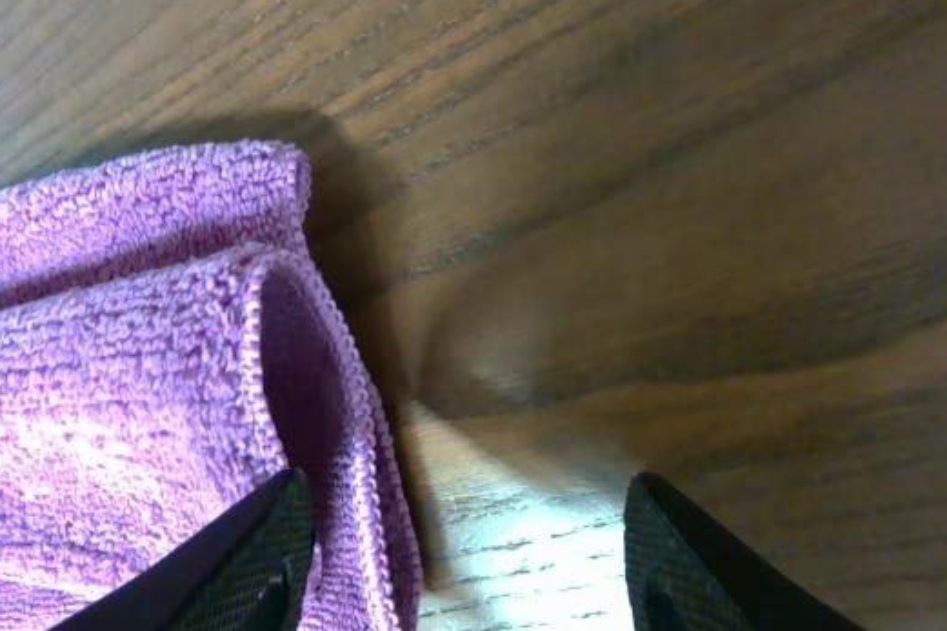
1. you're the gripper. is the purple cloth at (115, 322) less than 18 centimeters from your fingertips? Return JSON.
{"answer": true}
